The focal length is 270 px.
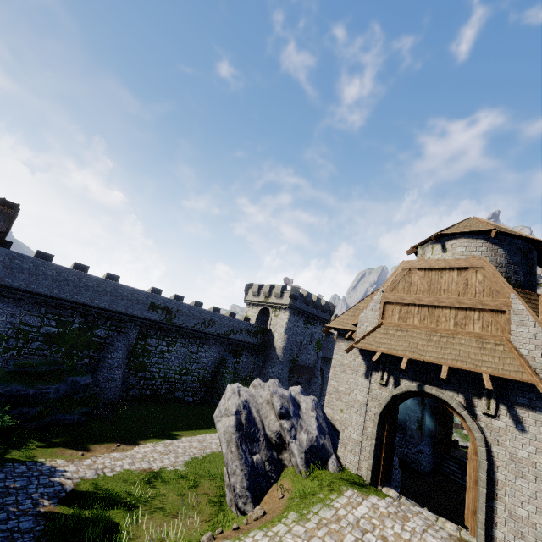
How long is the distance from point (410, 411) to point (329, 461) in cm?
926

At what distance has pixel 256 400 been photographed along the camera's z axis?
1262 cm

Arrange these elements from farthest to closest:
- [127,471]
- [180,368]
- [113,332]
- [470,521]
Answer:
1. [180,368]
2. [113,332]
3. [127,471]
4. [470,521]

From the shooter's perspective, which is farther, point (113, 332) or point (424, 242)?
point (113, 332)

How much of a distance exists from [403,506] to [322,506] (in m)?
2.88

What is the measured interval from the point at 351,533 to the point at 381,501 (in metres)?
2.07

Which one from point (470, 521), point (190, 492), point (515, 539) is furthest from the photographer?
point (190, 492)

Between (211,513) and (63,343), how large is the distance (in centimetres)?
1912

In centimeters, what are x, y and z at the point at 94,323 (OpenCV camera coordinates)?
(-1598, 471, 2453)

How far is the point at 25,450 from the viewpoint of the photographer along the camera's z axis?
13758 mm

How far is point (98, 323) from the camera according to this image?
2477cm

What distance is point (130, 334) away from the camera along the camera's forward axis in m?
26.7

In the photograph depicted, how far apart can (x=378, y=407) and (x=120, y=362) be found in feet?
76.4

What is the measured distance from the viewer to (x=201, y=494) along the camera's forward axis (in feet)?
43.8

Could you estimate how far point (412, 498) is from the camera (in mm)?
12250

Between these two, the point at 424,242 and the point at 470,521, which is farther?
the point at 424,242

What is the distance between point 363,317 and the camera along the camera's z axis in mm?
12758

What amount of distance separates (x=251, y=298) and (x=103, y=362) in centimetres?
2396

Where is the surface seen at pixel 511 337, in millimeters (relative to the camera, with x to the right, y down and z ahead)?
(8064, 2225, 9070)

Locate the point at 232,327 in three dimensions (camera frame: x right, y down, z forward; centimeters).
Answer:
(-497, 727, 3497)

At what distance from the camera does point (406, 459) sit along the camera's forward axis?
53.5 ft

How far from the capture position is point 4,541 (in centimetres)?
879

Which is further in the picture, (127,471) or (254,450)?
(127,471)
